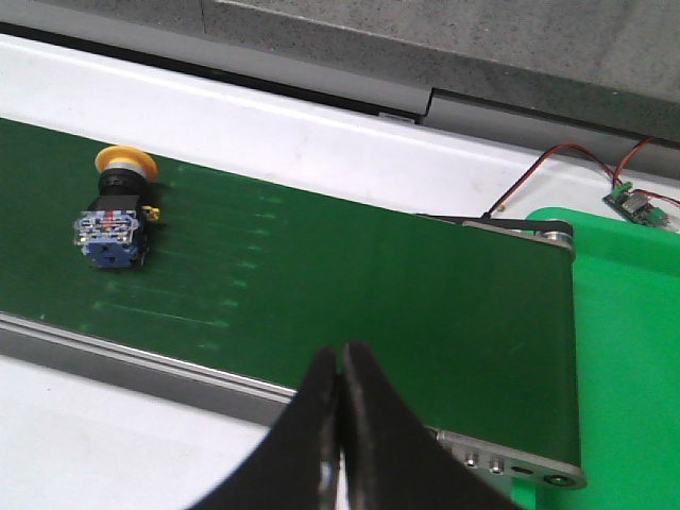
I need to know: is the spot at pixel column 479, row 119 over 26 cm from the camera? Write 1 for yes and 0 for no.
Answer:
1
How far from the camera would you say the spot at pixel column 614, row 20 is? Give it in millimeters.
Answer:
Approximately 514 mm.
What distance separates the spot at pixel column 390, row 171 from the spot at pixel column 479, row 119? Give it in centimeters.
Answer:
Approximately 11.0 cm.
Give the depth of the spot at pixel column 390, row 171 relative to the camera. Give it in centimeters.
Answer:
Approximately 49.0 cm.
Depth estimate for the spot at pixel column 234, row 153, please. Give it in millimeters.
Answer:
Approximately 487 mm.
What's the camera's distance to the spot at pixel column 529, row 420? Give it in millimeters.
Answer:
Approximately 286 mm.
